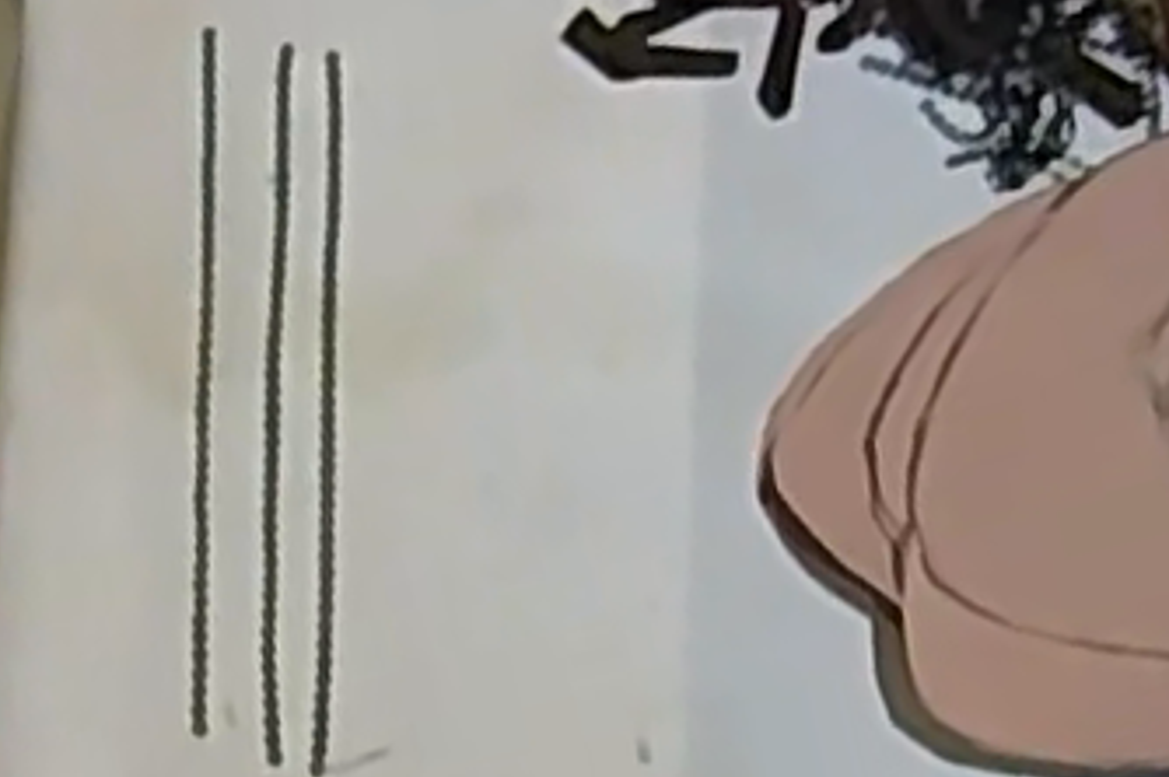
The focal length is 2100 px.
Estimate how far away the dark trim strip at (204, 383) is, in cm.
66.9
